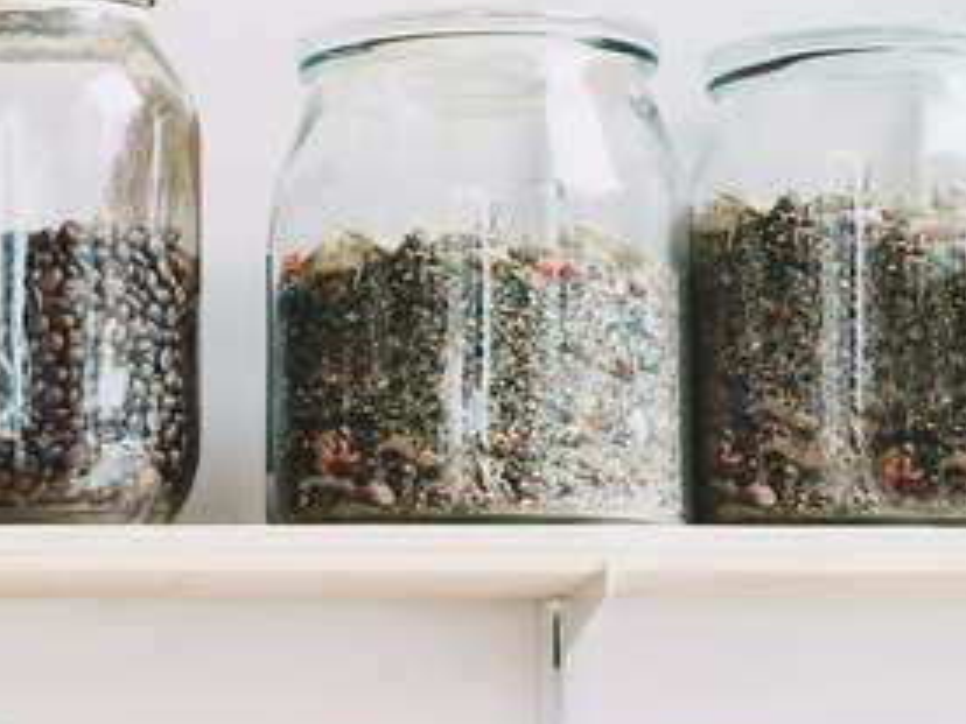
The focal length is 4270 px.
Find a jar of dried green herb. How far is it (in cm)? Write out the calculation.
Location: (474, 278)
Endpoints: (467, 519), (484, 12)
Size in the image = sqrt((484 - 467)^2 + (519 - 12)^2) = 507 px
Actual size: about 15.5 cm
Distance from the camera = focal length * actual size / size in the image = 4270 * 15.5 / 507 = 130.5 cm
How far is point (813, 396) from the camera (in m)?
1.300
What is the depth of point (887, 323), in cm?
129.4
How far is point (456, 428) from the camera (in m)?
1.285
